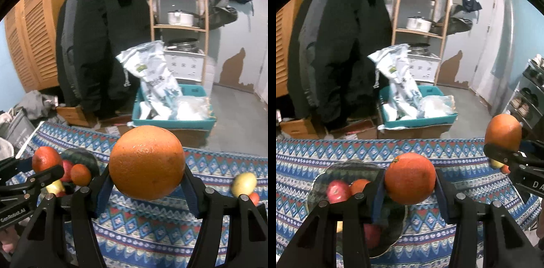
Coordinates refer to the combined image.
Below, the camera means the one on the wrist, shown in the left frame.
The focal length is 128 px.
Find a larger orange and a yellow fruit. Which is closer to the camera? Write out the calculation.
Larger orange: pixel (146, 163), depth ≈ 8.1 cm
Yellow fruit: pixel (244, 183), depth ≈ 23.9 cm
Compare the depths: 8.1 < 23.9
Closer to the camera: larger orange
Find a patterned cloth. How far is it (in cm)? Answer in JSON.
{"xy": [152, 226], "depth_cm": 24.6}
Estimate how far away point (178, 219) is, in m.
0.257
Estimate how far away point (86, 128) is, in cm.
98.1
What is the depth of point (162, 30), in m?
0.708
